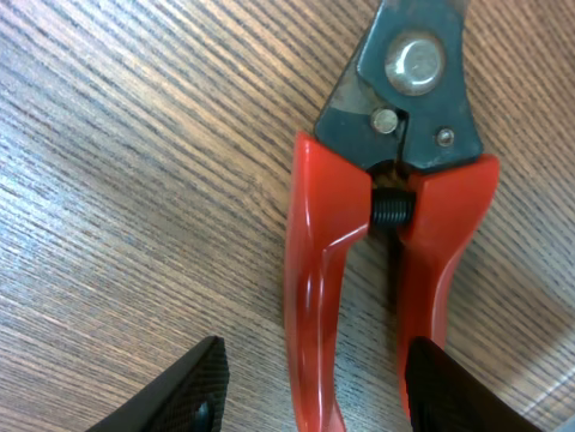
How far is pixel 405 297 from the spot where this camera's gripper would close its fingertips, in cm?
3.0

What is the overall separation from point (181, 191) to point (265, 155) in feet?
0.08

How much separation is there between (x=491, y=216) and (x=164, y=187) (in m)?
0.09

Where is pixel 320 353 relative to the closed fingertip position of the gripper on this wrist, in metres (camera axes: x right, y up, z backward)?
(0.001, -0.002, -0.007)

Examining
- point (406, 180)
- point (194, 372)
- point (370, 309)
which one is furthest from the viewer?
point (370, 309)

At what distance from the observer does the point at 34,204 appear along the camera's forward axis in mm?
102

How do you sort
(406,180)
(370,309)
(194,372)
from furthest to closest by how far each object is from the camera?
(370,309) → (406,180) → (194,372)

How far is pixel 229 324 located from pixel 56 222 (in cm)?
5.3

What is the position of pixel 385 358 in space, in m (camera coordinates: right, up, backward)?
(0.032, -0.047, -0.126)

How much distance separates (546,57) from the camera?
96 mm

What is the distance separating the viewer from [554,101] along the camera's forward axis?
10.1 centimetres

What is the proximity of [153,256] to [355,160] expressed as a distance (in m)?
0.06

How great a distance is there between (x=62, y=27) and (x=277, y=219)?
0.07m

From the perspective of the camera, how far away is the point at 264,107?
0.317ft

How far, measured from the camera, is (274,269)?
112mm

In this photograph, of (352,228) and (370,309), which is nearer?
(352,228)

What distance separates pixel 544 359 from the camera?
5.18 inches

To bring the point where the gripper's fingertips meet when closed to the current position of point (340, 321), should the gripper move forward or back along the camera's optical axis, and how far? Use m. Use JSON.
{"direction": "forward", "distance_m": 0.024}

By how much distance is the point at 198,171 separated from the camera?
0.10 meters

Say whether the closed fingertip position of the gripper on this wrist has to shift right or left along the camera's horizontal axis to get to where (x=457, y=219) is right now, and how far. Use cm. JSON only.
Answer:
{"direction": "right", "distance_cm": 3.4}

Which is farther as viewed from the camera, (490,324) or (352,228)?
(490,324)

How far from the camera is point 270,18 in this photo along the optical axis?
0.297ft

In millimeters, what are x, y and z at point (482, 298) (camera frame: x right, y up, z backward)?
(63, -27, -121)

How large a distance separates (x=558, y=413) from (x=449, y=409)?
0.12m

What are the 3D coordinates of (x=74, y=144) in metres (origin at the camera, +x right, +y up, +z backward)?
(-0.051, 0.017, -0.097)

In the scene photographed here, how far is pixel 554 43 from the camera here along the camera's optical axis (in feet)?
0.31

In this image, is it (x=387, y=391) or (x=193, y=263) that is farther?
(x=387, y=391)
